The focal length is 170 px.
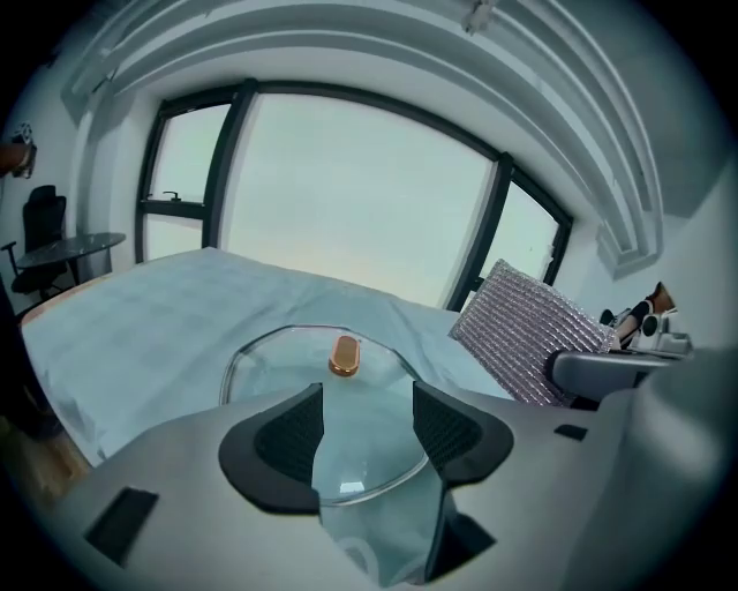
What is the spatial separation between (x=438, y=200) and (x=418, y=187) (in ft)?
0.492

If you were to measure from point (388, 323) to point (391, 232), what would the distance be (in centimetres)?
69.7

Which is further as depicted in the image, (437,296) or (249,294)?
(437,296)

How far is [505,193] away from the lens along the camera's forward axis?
0.849 meters

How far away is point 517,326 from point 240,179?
138.9 cm

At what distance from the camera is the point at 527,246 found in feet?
3.391

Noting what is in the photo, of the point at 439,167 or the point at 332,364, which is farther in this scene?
the point at 439,167

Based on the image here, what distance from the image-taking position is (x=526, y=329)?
10.2 centimetres

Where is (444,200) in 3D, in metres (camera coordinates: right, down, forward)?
(0.468, -0.589, 0.944)

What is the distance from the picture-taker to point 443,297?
46.35 inches

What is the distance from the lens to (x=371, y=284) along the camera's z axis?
1118mm

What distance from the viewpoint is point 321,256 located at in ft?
3.411

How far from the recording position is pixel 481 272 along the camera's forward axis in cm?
109.2

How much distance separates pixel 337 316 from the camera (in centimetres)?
44.3

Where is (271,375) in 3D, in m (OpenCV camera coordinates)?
(-0.139, 0.115, 0.220)

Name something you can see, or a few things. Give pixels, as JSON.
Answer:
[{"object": "glass pot lid", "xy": [277, 360]}]

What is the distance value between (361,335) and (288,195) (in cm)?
96.1

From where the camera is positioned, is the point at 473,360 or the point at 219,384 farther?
the point at 473,360
